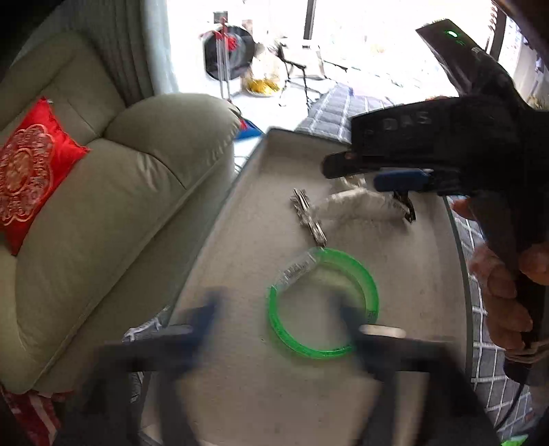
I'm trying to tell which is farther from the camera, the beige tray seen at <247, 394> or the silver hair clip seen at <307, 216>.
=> silver hair clip
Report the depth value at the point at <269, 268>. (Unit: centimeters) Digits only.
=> 15.1
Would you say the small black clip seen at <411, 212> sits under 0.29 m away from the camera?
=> Yes
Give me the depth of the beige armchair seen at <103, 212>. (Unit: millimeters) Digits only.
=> 285
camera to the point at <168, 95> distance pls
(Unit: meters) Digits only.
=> 0.436
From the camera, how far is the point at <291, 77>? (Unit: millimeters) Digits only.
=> 1209
